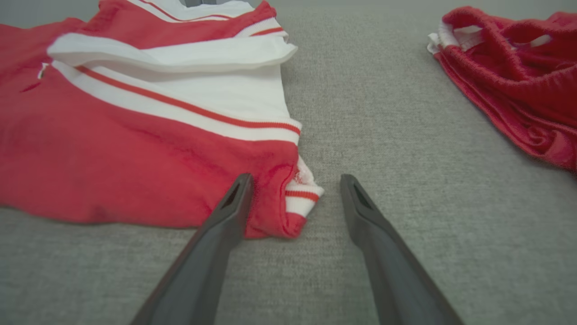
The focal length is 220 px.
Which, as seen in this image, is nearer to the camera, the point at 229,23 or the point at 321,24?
the point at 229,23

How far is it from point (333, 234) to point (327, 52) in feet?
0.475

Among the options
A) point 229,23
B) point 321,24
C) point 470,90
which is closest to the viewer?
point 470,90

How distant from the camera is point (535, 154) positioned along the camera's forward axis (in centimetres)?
10.9

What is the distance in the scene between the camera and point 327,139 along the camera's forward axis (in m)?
0.121

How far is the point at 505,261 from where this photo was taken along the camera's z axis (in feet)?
0.281

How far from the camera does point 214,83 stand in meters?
0.132

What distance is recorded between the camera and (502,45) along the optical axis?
132 millimetres

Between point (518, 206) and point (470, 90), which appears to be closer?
point (518, 206)

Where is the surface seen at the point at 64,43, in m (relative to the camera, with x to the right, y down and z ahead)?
(-0.125, -0.066, 0.115)

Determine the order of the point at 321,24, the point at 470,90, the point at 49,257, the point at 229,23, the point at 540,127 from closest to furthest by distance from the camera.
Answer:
the point at 49,257 < the point at 540,127 < the point at 470,90 < the point at 229,23 < the point at 321,24

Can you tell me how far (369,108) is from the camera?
0.135 m

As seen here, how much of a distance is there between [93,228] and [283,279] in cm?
8.6

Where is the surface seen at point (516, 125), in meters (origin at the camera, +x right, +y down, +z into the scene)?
(0.130, -0.021, 0.123)

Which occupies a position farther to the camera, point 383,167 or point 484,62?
point 484,62

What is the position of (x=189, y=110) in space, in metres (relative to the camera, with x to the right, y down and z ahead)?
(-0.053, -0.027, 0.117)

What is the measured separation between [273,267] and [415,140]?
0.098m

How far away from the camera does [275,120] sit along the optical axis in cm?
11.5

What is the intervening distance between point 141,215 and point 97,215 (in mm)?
21

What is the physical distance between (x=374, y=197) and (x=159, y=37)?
0.668 feet

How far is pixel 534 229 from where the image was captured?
9.3cm

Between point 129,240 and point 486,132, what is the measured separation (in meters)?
0.190

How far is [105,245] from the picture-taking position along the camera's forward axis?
90mm
